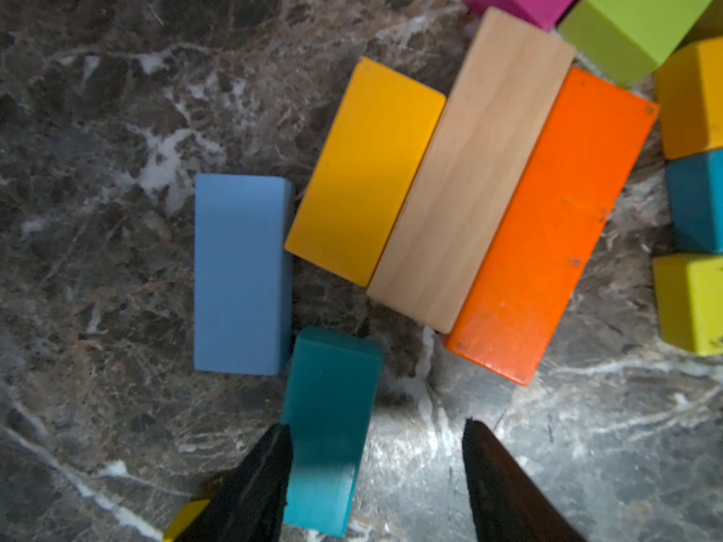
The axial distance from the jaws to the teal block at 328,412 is 0.2 in.
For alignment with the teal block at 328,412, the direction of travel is left.
